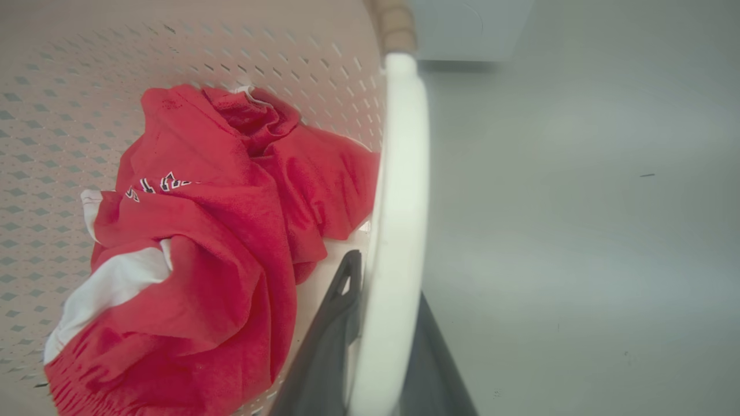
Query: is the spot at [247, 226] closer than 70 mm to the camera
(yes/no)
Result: No.
